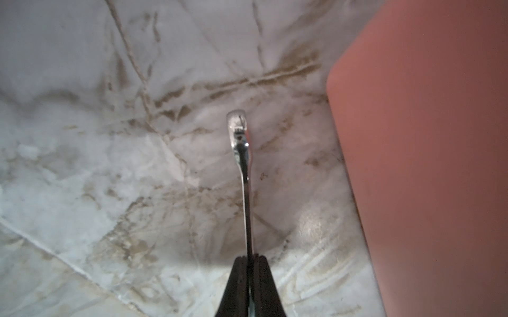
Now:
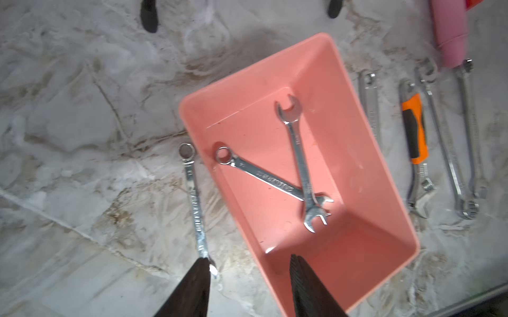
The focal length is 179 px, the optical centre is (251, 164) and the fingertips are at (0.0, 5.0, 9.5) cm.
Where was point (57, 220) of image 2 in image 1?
[28, 236]
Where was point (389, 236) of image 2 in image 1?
out of view
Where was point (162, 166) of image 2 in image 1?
[217, 160]
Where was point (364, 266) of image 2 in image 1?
out of view
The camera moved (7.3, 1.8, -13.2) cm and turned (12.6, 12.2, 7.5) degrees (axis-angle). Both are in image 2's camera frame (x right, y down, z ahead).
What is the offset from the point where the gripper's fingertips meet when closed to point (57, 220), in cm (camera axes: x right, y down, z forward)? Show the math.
In image 1: (28, 236)
Lens distortion: small
Corrected for the turn = (28, 236) rotated by (-12.6, -12.2, -7.5) degrees = (-153, 390)
Disparity in x = -153 - 57 = -210 px
Pixels from centre = -153 - 251 = -404 px
Depth = (focal length * move right - pixels from centre * move ahead) / disparity = (179 * 7.3 - (-404) * (-13.2)) / (-210) = (1306.7 - 5332.8) / (-210) = -4026.1 / (-210) = 19.2 cm
Right of the camera ≈ -21.0 cm
Down from the camera ≈ 5.5 cm
Offset = (right, down, depth) - fingertips = (-21.0, 5.5, 19.2) - (0.0, 5.0, 9.5) = (-21.0, 0.5, 9.7) cm
Would closing now pinch that exact spot? no
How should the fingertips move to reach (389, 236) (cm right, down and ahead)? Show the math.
In image 1: out of view, so can't triangulate
Depth ≈ 20.6 cm
Right of the camera ≈ 16.0 cm
Down from the camera ≈ 7.7 cm
Offset = (right, down, depth) - fingertips = (16.0, 7.7, 20.6) - (0.0, 5.0, 9.5) = (16.0, 2.7, 11.1) cm
Would closing now pinch that exact spot? no
